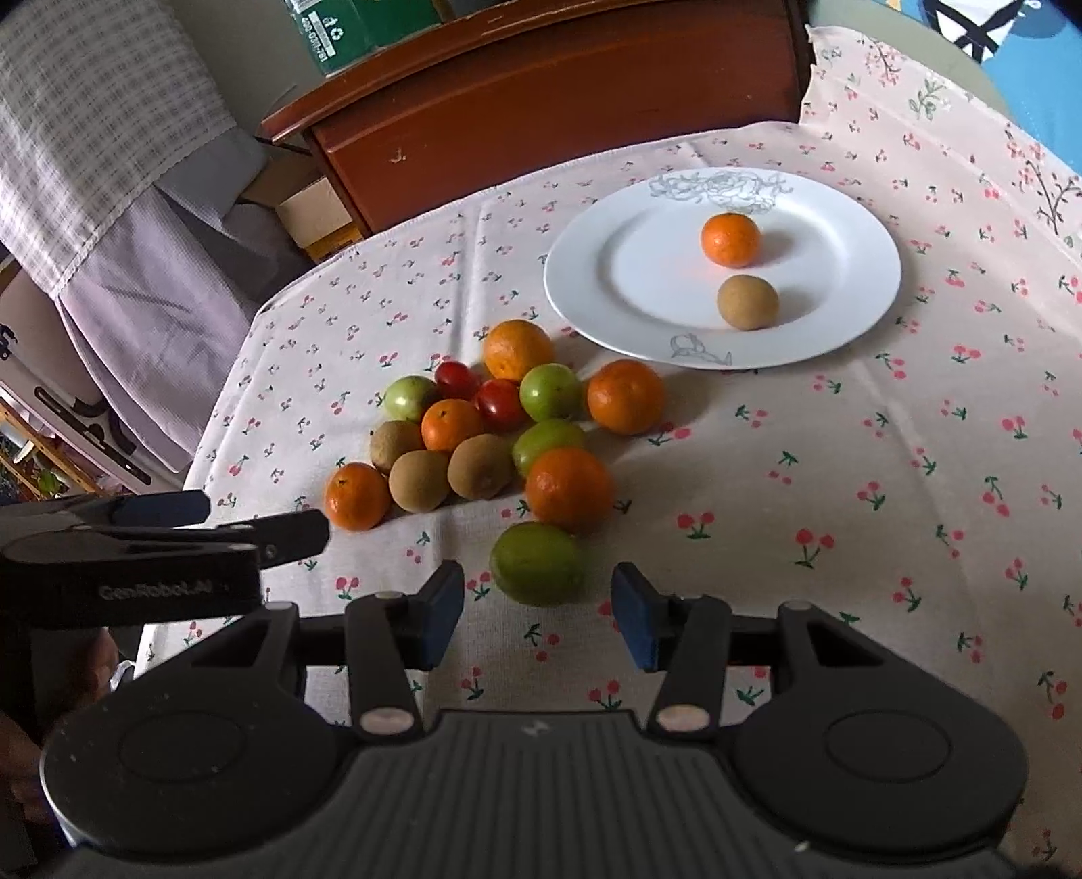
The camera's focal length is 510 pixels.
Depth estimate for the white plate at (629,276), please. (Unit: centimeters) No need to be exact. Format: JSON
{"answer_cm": 27}
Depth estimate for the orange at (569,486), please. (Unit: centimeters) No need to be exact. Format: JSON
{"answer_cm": 18}
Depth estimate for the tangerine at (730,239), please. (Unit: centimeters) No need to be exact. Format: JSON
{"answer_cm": 23}
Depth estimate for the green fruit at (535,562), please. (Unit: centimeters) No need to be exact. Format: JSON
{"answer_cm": 16}
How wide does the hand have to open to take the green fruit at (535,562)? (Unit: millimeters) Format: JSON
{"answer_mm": 32}
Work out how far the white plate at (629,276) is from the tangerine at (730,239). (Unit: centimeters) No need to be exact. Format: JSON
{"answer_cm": 6}
